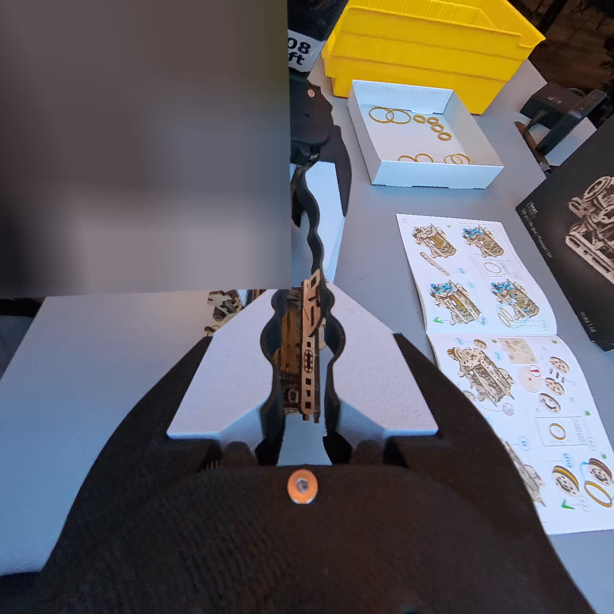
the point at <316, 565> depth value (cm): 4.1
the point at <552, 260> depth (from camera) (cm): 30.0
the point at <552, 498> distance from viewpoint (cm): 19.4
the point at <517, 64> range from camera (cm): 37.9
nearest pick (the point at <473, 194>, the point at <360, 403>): point at <360, 403>
